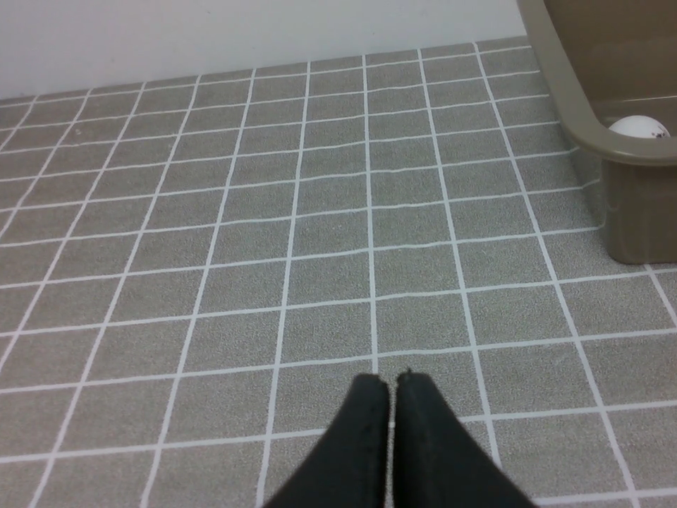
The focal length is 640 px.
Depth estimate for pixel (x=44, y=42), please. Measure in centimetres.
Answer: 57.1 cm
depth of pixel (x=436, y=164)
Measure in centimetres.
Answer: 42.4 cm
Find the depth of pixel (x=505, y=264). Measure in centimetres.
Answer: 34.5 cm
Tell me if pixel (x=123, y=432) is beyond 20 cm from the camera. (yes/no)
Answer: Yes
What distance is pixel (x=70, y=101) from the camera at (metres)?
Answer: 0.567 m
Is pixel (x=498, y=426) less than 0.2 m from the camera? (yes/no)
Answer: No
